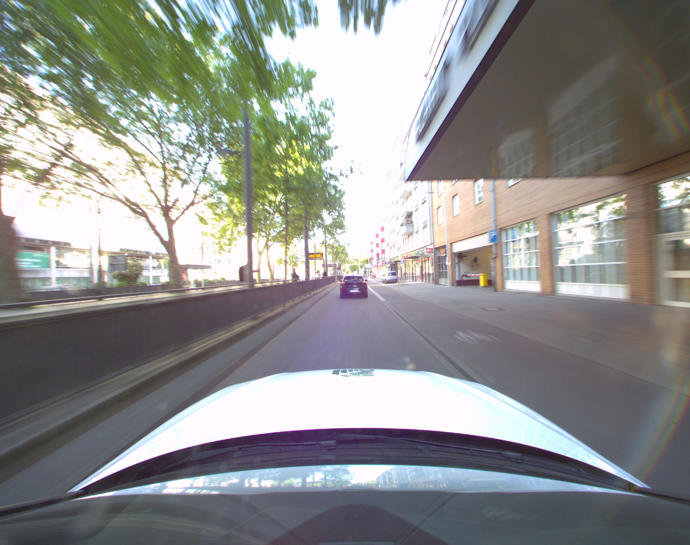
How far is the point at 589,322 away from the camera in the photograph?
650cm

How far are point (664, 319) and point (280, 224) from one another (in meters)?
40.4

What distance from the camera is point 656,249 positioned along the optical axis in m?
8.05

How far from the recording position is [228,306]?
5.27 metres

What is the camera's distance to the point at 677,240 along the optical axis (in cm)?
757

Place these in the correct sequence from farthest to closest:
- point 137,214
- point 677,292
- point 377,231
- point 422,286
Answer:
point 377,231
point 137,214
point 422,286
point 677,292

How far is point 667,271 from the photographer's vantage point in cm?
811

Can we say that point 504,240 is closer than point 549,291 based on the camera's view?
No

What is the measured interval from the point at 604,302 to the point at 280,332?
11.4 m

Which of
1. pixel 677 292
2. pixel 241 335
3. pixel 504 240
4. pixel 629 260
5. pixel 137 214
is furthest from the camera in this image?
pixel 137 214

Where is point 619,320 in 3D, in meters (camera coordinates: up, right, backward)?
(-1.24, 6.78, -6.49)

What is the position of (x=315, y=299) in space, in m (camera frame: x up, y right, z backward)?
(-1.59, -1.98, -14.75)

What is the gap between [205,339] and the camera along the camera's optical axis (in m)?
4.47

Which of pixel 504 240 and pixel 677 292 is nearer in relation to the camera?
pixel 677 292

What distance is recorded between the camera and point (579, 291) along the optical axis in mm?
10850

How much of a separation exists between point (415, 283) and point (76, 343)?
31.6 metres

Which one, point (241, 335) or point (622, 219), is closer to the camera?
point (241, 335)

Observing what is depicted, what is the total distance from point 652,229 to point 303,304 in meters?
12.6

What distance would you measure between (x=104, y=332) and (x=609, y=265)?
547 inches

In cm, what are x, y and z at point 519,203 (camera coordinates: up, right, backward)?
(361, 918, -1397)

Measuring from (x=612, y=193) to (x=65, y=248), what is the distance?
56867 millimetres

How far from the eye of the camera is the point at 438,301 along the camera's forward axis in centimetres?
1276

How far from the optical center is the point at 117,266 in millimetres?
33159
